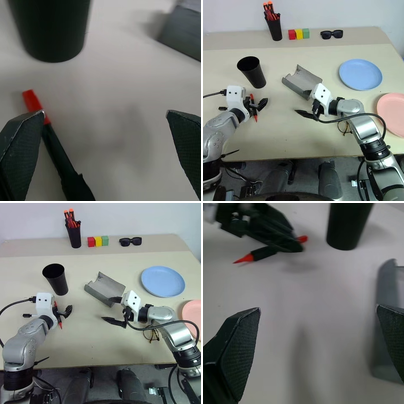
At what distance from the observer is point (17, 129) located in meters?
0.067

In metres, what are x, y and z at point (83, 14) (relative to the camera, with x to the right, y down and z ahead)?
(-0.013, -0.065, 0.131)

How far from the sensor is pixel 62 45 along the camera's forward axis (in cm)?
14.1

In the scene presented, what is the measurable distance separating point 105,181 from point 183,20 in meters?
0.160

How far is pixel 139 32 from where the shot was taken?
0.193m

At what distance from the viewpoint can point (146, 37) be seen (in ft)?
0.629

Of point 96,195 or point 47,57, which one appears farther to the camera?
point 47,57

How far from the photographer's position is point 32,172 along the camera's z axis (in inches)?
2.97

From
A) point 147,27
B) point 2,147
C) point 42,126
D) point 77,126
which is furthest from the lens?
point 147,27

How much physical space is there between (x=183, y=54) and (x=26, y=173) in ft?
0.606

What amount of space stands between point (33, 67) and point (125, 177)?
0.367 feet

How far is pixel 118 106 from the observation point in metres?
0.139

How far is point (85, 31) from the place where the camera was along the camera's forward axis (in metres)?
0.152

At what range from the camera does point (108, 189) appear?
10.7 centimetres

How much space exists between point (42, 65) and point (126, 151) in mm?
99

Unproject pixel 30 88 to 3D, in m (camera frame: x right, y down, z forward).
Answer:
(-0.055, -0.010, 0.135)

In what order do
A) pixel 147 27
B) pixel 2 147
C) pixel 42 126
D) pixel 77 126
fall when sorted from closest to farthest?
pixel 2 147, pixel 42 126, pixel 77 126, pixel 147 27

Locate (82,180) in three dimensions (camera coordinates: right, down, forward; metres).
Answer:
(-0.011, 0.049, 0.107)

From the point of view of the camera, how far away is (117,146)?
0.399 feet

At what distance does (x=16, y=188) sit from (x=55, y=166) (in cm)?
4.7

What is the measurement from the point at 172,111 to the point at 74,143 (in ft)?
0.214

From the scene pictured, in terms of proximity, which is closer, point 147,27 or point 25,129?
point 25,129

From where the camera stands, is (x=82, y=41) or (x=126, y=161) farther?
(x=82, y=41)
